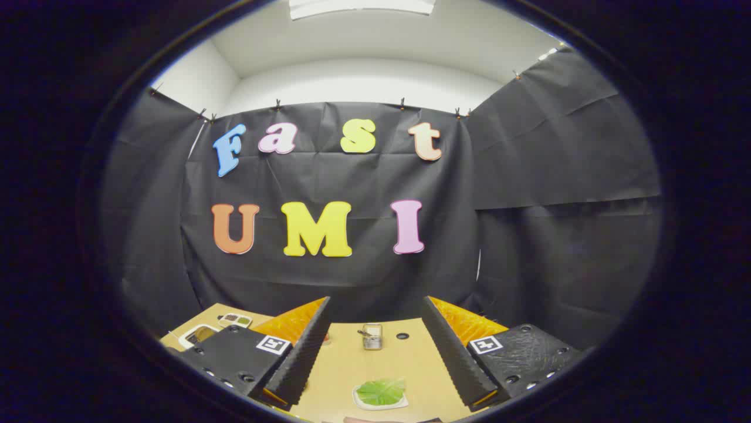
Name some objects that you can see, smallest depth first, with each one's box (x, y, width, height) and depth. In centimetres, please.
metal mesh pen holder: [363, 323, 20, 27], 54.4 cm
orange letter U: [211, 204, 48, 50], 77.2 cm
yellow letter M: [281, 202, 71, 55], 90.9 cm
black curtain: [181, 103, 298, 218], 96.4 cm

